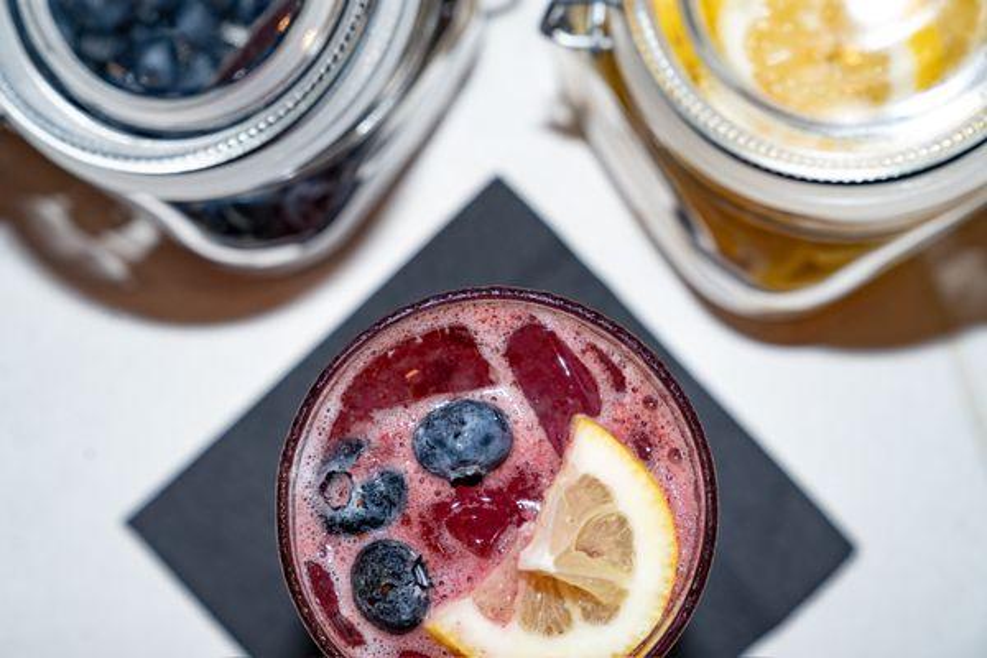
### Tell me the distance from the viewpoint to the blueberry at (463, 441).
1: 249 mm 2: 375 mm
2

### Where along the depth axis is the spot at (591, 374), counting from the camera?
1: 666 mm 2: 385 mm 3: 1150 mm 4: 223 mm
2

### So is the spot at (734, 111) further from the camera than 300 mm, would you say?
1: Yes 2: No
1

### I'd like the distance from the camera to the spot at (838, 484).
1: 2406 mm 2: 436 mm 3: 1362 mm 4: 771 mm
2

